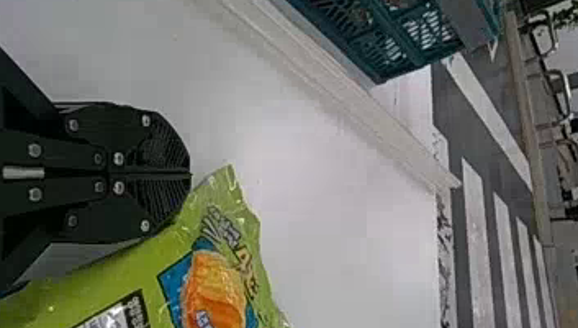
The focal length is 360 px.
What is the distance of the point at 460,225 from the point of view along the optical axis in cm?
282.5

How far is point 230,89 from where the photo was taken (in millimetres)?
301

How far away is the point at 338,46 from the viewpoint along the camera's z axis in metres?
0.447

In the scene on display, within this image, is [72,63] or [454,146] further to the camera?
[454,146]

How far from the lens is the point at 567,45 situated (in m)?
8.918

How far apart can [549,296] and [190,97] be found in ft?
20.465

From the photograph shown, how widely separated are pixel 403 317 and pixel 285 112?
0.282 m

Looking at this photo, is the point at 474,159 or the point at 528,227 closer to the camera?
the point at 474,159

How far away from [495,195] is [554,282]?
9.024 ft

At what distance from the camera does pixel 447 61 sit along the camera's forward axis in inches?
137.70

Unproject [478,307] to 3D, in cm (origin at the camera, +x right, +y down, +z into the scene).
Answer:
(152.3, 115.1, 276.5)

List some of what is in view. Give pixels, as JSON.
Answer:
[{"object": "green bag", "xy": [123, 269]}]

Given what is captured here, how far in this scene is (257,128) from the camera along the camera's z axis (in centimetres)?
31.4

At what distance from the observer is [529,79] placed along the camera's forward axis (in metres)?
6.611

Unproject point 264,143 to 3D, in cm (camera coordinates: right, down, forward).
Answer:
(-2.1, -1.8, 31.5)

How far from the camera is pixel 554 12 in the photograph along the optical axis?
7488 mm

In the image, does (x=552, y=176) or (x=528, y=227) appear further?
(x=552, y=176)

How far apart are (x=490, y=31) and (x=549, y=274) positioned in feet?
20.604
